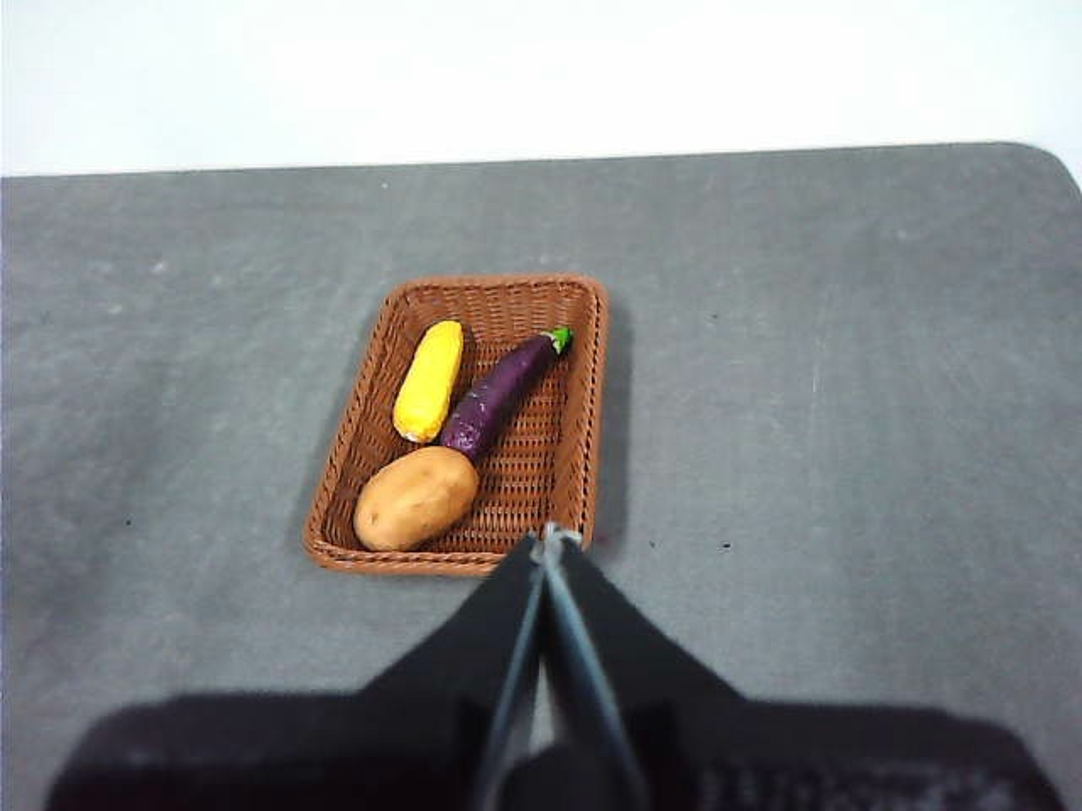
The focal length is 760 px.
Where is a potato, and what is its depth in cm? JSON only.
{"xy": [426, 489], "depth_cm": 50.9}
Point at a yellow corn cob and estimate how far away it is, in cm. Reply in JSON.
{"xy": [423, 404], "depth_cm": 57.7}
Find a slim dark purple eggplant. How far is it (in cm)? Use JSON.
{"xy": [475, 423], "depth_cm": 56.3}
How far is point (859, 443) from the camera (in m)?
0.59
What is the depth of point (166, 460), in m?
0.63
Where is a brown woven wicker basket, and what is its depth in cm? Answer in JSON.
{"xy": [538, 473], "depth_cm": 58.1}
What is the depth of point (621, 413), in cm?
62.5
